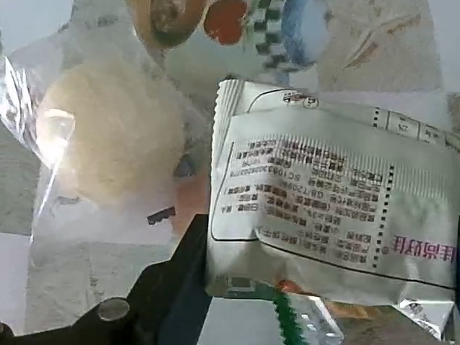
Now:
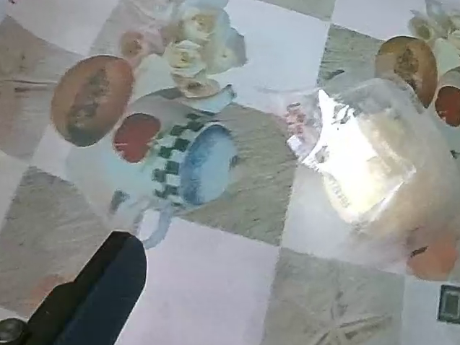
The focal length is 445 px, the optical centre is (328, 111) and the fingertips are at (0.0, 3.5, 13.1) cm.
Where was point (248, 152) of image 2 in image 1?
[0, 144]
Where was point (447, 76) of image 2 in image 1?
out of view
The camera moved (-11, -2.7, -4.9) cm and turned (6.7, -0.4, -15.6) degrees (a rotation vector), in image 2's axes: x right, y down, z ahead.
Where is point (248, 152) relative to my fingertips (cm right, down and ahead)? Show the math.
In image 1: (0, 144)
Lens distortion: too large to triangulate
Depth by eye ≈ 21.1 cm
Right of the camera = (x − centre x) × depth / focal length = (248 − 328) × 21.1 / 445 = -3.8 cm
Down from the camera = (y − centre y) × depth / focal length = (152 − 111) × 21.1 / 445 = 1.9 cm
Offset = (right, down, depth) − fingertips = (-3.8, 1.9, 21.1) − (0.0, 3.5, 13.1) = (-3.8, -1.6, 8.0) cm
Between the fingers? no
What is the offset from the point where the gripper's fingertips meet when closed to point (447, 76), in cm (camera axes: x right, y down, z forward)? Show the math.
In image 1: out of view, so can't triangulate
Depth by eye ≈ 26.6 cm
Right of the camera ≈ 7.3 cm
Down from the camera ≈ -2.2 cm
Offset = (right, down, depth) − fingertips = (7.3, -2.2, 26.6) − (0.0, 3.5, 13.1) = (7.3, -5.7, 13.5) cm
Between the fingers? no
